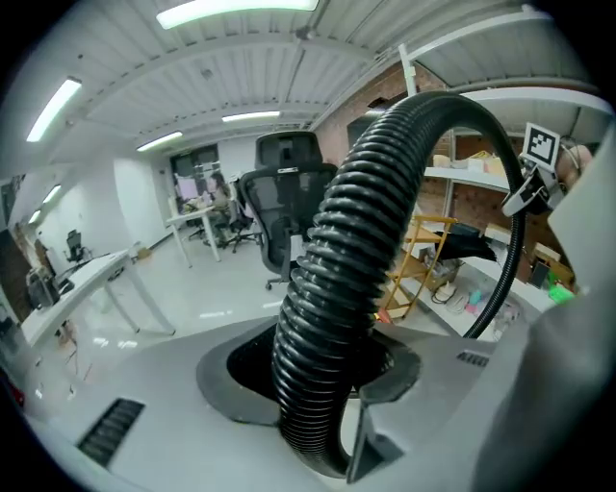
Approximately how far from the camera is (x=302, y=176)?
2.210ft

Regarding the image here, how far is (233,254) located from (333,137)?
3227 millimetres

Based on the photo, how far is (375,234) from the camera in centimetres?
6.4

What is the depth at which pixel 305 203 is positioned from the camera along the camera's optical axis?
78.0 centimetres

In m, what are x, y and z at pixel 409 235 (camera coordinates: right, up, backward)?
(0.495, 0.049, -0.634)

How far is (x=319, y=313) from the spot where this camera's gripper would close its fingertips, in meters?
0.052

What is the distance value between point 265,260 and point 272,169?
1.841 ft

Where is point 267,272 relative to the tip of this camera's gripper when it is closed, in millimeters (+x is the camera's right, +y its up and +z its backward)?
(-500, -261, -1540)

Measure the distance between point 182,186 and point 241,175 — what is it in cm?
96.7

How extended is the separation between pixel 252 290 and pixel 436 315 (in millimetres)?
1664

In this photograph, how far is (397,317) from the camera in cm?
92.8

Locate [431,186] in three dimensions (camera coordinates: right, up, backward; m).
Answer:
(1.285, 0.620, -1.196)

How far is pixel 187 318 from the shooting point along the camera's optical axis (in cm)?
101.2

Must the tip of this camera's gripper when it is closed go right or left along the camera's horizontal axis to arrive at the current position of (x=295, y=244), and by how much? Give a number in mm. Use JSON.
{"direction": "left", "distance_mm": 90}

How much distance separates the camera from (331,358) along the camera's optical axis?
6.2cm

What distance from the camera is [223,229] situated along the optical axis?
239.0 cm

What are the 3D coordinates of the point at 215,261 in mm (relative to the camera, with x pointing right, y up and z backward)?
(-1397, -241, -1936)

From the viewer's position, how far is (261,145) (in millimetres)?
589

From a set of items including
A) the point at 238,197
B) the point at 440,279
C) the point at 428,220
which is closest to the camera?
the point at 428,220

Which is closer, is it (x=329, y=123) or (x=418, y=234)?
(x=418, y=234)

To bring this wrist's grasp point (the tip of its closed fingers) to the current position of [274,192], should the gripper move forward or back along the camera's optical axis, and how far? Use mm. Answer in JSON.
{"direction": "forward", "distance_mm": 603}

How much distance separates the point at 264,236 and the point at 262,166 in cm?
41.2

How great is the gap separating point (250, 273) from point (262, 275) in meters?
0.162

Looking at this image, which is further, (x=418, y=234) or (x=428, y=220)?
(x=418, y=234)

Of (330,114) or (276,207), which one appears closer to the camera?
(276,207)

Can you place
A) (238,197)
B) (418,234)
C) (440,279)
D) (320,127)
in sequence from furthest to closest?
(320,127) → (238,197) → (440,279) → (418,234)

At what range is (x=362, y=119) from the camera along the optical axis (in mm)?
1335
